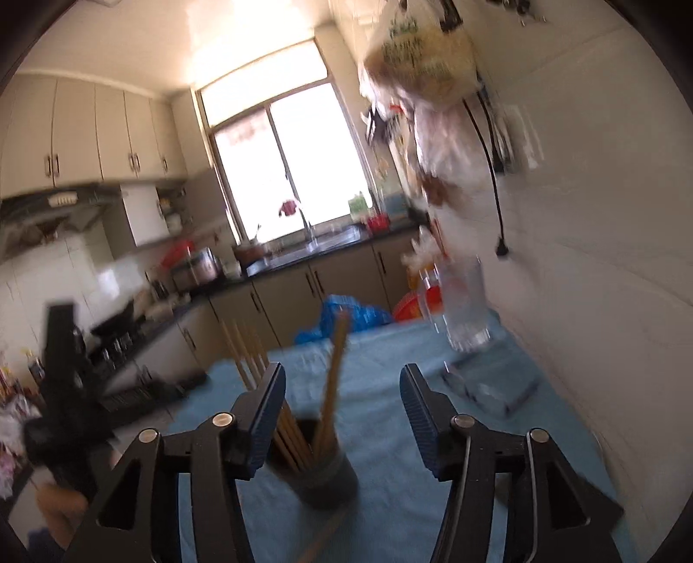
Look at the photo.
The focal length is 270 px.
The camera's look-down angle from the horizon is 16 deg.
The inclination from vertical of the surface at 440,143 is 0 deg.
